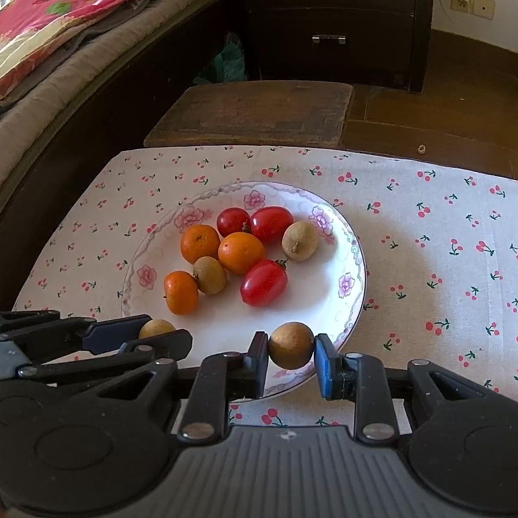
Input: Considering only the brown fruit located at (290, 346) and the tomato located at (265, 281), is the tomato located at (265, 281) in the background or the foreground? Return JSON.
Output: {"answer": "the background"}
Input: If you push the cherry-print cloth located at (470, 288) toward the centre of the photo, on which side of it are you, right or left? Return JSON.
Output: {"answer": "right"}
